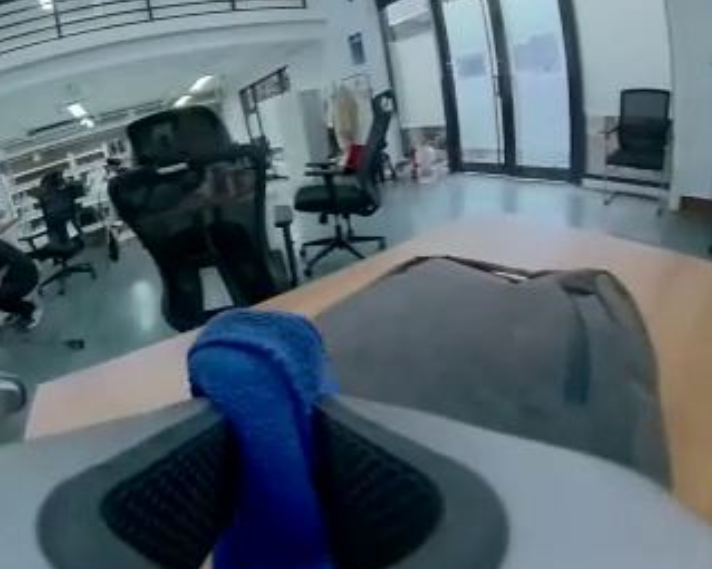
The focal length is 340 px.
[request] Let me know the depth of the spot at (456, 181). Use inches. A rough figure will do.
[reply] 163 in
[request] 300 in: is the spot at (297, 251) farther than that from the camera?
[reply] no
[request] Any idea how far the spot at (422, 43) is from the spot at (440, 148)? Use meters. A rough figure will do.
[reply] 1.47 m
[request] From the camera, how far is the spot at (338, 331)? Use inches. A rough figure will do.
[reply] 10 in
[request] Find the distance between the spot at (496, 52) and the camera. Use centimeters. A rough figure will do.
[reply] 336 cm
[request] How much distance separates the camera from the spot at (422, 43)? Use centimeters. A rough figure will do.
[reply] 399 cm
